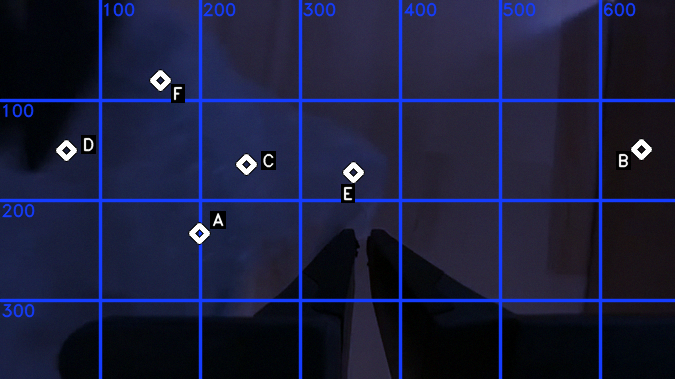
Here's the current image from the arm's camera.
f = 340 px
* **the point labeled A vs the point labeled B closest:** The point labeled A.
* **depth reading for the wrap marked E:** 7 inches.
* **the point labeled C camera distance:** 7 inches.
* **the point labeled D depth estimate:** 6 inches.
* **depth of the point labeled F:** 6 inches.
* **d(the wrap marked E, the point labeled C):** 2 inches.
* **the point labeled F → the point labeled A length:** 3 inches.
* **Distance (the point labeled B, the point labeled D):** 13 inches.
